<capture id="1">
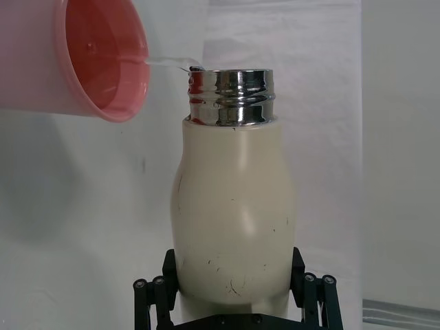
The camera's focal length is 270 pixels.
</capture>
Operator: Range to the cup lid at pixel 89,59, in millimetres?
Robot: 160
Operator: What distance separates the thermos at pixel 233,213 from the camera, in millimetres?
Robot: 119
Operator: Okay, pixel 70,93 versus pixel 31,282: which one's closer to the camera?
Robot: pixel 70,93
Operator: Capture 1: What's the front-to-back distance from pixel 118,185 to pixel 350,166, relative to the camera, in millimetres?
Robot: 207
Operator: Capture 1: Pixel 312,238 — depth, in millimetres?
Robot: 474
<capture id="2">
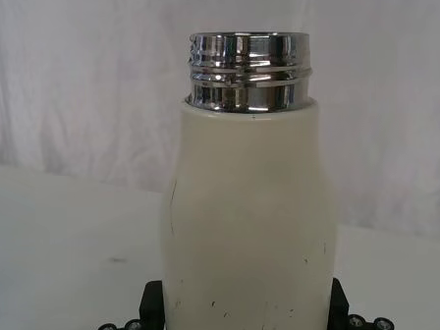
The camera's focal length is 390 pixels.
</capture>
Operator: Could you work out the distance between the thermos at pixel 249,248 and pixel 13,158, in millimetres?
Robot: 732
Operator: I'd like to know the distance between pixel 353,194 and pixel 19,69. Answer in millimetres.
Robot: 576
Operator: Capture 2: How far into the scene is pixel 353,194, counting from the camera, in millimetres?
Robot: 509
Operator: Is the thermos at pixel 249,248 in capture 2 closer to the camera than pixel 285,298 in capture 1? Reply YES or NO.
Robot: YES.
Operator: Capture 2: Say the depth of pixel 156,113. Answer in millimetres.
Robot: 584
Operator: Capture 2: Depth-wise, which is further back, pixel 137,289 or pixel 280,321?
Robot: pixel 137,289
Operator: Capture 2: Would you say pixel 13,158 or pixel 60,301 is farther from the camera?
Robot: pixel 13,158
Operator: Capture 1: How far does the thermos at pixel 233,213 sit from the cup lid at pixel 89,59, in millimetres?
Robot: 127
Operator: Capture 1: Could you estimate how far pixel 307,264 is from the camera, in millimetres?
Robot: 468
